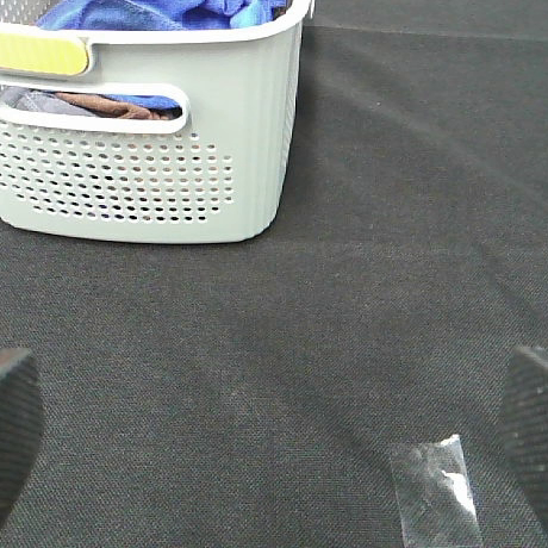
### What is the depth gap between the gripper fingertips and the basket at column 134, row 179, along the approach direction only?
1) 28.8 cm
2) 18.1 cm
1) 28.8 cm

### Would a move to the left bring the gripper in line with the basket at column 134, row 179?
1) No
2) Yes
2) Yes

